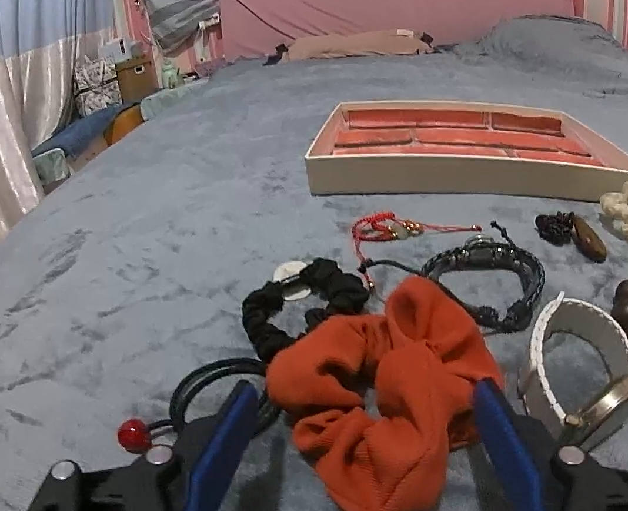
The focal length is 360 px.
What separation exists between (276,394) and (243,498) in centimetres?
4.6

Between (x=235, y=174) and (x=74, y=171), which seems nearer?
(x=235, y=174)

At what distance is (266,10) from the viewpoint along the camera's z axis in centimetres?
160.6

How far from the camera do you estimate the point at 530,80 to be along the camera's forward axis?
0.823 meters

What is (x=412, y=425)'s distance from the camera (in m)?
0.094

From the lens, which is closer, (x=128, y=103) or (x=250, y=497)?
(x=250, y=497)

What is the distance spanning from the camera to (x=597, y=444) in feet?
0.332

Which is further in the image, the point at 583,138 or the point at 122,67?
the point at 122,67

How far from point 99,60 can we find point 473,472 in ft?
7.411

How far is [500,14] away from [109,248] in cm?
206.8

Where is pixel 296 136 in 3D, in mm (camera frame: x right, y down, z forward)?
(-27, -161, 475)

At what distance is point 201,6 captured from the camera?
162.2cm

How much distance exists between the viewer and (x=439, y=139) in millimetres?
408

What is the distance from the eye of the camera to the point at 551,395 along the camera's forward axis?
10.6 centimetres

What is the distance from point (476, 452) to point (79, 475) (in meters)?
0.136

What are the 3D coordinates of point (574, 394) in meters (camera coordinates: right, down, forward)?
(0.116, 0.062, 0.123)

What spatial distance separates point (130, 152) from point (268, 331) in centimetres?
55.2

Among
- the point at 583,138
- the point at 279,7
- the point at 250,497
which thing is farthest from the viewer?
the point at 279,7

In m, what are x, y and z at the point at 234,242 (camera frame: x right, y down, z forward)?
(-0.059, -0.010, 0.266)

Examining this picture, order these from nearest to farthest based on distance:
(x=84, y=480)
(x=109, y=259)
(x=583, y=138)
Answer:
(x=84, y=480), (x=109, y=259), (x=583, y=138)

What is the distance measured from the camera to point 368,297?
0.606 feet

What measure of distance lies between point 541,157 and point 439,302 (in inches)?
12.33

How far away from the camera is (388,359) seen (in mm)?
110
